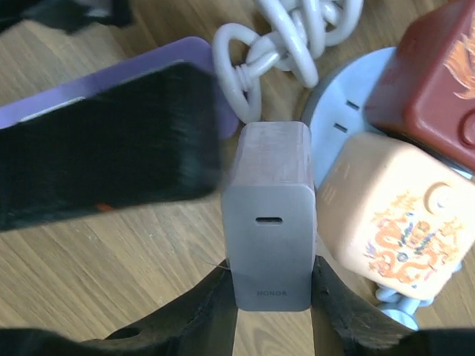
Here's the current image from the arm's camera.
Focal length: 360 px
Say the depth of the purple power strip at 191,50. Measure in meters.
0.166 m
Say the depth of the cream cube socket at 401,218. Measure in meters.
0.140 m
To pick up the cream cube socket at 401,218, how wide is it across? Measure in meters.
0.072 m
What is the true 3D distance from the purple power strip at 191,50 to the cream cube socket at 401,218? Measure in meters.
0.122 m
